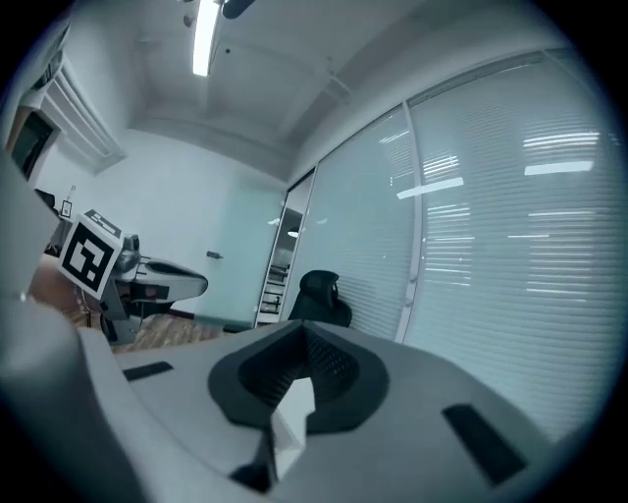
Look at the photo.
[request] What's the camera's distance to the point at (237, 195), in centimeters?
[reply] Around 214.7 cm
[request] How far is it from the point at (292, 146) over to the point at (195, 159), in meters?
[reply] Around 1.858 m
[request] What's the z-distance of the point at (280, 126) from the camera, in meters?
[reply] Around 2.318 m
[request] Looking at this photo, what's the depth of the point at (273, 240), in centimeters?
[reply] Around 244.1 cm
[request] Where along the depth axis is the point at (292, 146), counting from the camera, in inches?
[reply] Around 106.0 in
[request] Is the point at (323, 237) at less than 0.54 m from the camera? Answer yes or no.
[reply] No
